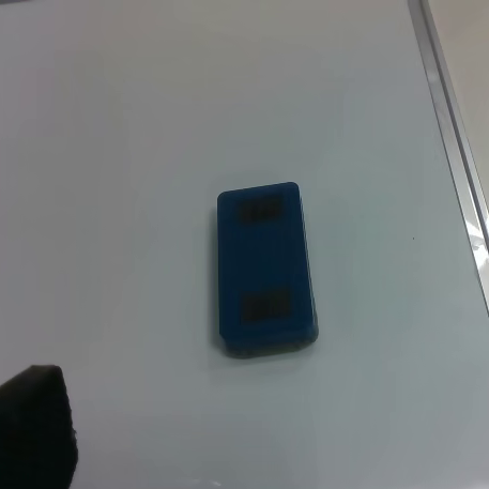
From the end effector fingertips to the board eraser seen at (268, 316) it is 10.3 inches.
